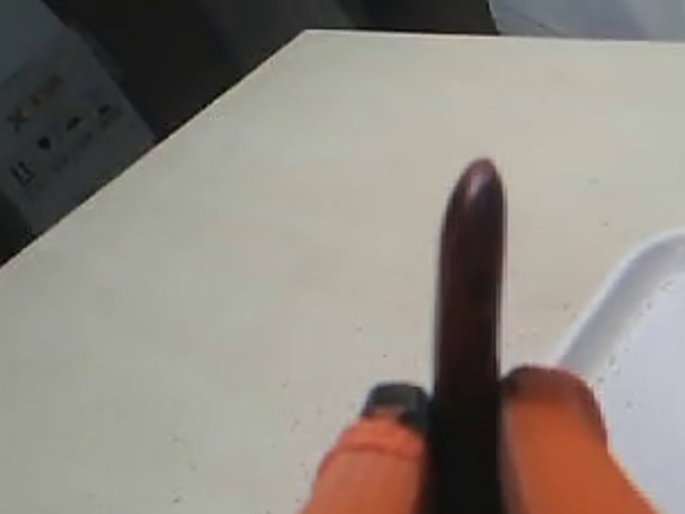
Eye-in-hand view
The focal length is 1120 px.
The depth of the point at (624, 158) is 0.54 m.
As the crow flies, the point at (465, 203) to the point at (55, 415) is 0.50 m.
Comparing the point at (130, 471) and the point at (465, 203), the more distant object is the point at (130, 471).
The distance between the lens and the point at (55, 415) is 0.58 m.
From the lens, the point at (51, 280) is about 0.70 m away.
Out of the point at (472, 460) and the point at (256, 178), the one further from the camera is the point at (256, 178).
